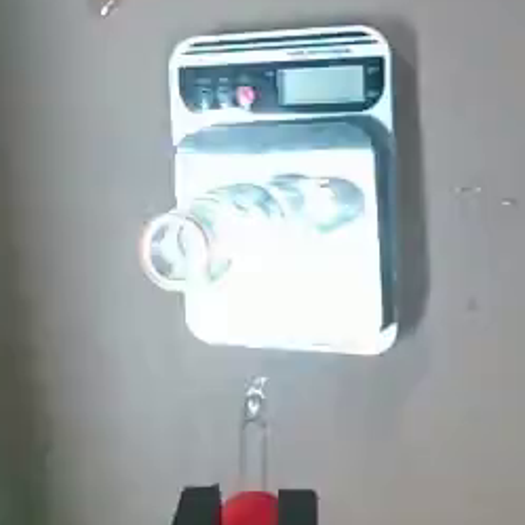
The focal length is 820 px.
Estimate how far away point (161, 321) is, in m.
0.599
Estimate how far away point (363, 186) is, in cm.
49.3
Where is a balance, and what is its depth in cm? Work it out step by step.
Position in the image: (275, 247)
Edges: (265, 31), (270, 345)
Size in pixels = √((270 - 265)² + (345 - 31)²) = 314 px
True size ≈ 20.3 cm
Depth = focal length · true size / size in pixels = 820 · 20.3 / 314 = 53.0 cm
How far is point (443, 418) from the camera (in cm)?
53.7
